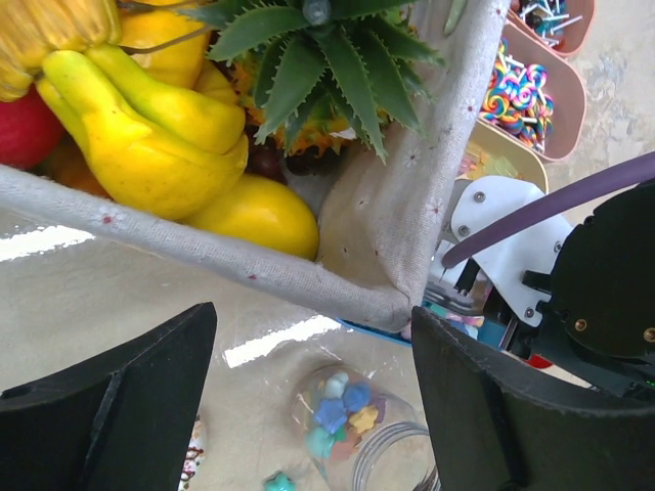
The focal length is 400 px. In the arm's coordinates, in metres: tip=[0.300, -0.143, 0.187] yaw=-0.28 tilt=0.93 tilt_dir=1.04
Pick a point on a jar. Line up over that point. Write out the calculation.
Jar: pixel (364, 439)
Where the gripper would land: (312, 314)
Offset right in the image ≈ 0.053 m
Offset up in the image ≈ -0.080 m
Image right, in the arm's axes = (cos(yaw), sin(yaw)) = (cos(-0.28), sin(-0.28)) = (0.961, -0.276)
Image up, in the arm's axes = (-sin(yaw), cos(yaw)) = (0.276, 0.961)
Move = offset right × image right + offset up × image up = 0.053 × (0.961, -0.276) + (-0.080) × (0.276, 0.961) = (0.029, -0.092) m
Goal = tip + move = (0.300, -0.143) + (0.029, -0.092) = (0.329, -0.235) m
Distance to move = √(0.029² + (-0.092)²) = 0.096 m
Lined up to begin with (within 0.02 m)? 0.096 ≥ 0.02, so no
